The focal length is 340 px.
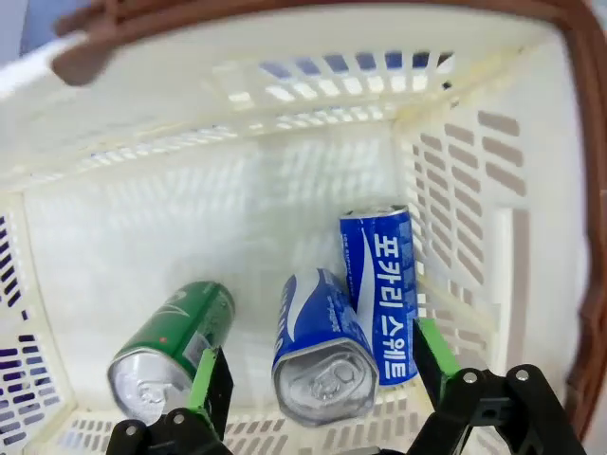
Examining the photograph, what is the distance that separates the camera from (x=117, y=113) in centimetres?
11.6

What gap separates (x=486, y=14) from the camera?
0.069 meters

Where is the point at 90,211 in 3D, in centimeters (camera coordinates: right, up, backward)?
(-19.2, 2.9, -25.6)

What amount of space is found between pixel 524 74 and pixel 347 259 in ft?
0.553

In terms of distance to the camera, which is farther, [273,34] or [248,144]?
[248,144]

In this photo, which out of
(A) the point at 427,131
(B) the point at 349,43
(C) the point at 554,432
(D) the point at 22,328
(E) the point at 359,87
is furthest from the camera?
(D) the point at 22,328

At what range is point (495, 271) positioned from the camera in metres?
0.141

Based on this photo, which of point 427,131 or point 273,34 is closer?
point 273,34

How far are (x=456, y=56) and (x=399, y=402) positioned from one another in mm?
269

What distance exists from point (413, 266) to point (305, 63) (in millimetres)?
166

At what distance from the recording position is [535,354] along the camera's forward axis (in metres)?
0.110

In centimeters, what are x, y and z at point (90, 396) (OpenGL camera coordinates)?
(-23.3, -16.1, -28.7)

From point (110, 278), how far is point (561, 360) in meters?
0.318

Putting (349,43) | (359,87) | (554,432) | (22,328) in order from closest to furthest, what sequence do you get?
(554,432)
(349,43)
(359,87)
(22,328)

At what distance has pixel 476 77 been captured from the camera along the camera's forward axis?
0.405 ft

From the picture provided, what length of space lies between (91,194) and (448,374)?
29.3 centimetres

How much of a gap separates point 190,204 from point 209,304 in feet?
0.281

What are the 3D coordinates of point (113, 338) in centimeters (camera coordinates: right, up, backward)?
(-18.5, -8.8, -27.7)

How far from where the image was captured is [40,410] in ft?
0.755

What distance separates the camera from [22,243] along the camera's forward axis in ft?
0.817

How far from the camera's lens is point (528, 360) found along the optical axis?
4.55 inches

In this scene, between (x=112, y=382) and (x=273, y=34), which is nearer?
(x=273, y=34)

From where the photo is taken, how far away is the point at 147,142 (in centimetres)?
19.4
